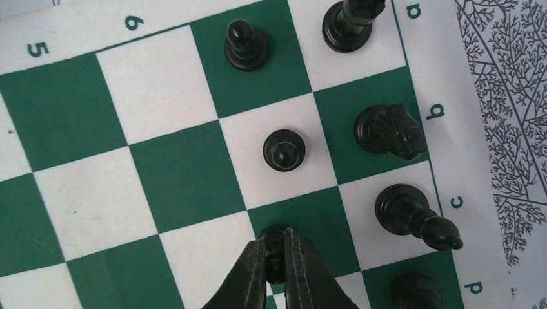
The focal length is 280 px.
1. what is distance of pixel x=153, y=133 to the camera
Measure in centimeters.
Around 10.6 centimeters
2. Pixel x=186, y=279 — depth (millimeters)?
Around 112 millimeters
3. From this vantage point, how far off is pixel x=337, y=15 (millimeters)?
Around 91 millimeters
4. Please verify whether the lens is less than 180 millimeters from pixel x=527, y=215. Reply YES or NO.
YES
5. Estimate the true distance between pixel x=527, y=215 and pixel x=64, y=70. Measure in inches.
Around 7.5 inches
